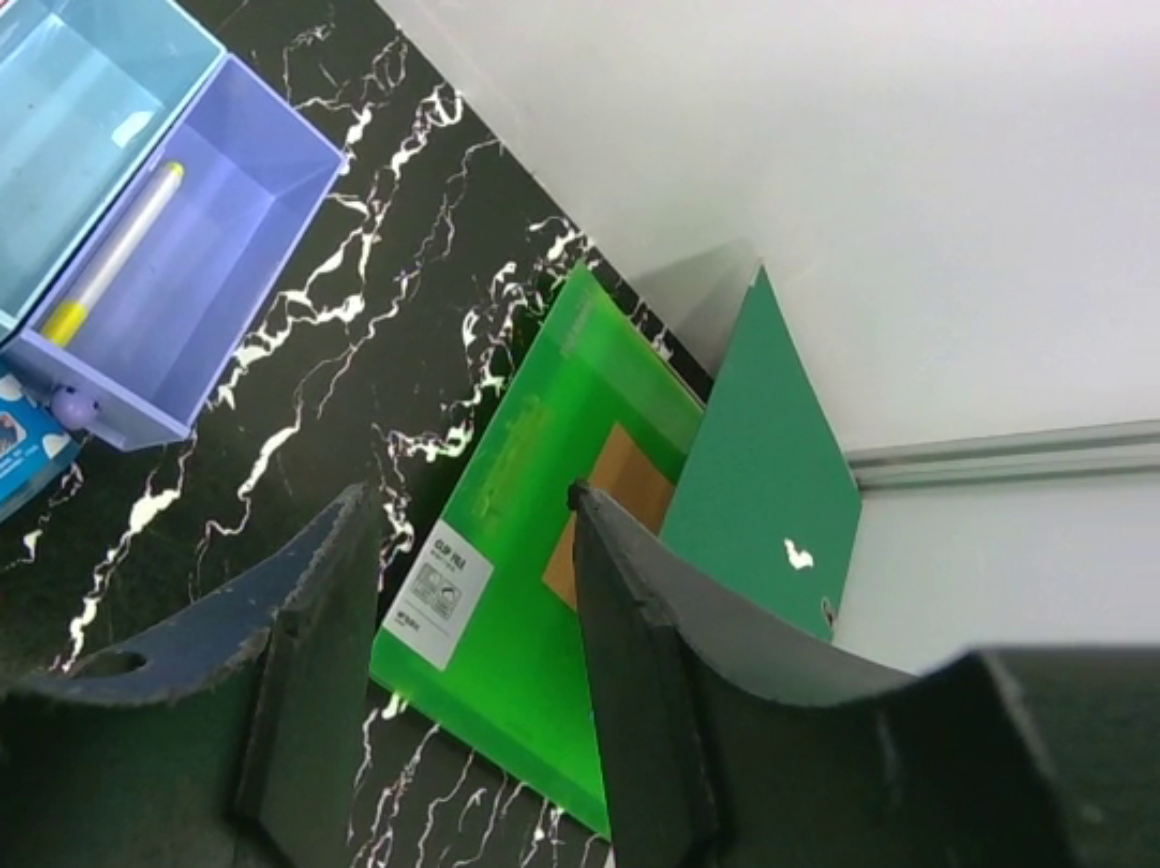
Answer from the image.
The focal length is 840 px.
Give me the longest visible dimension of the purple bin located at [146, 354]. (Unit: centimetres) Just the number. -> 17.2
How far does the purple bin located at [146, 354] lie from the point of view of this shot, in centimetres? Just the number. -> 41.0
